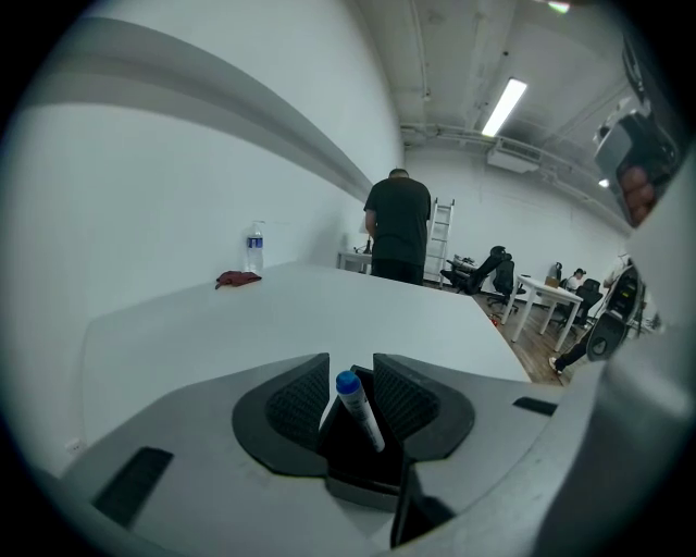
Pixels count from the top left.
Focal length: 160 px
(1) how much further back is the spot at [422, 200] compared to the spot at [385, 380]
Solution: 77.8 centimetres
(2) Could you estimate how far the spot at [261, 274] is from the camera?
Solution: 62.4 centimetres
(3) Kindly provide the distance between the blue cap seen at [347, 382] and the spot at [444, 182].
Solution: 365.8 centimetres
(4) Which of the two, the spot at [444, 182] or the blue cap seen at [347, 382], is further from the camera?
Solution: the spot at [444, 182]
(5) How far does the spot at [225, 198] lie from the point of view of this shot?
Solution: 45.2 centimetres
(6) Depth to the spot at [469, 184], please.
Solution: 246.7 centimetres
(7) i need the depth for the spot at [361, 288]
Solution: 59.9 centimetres
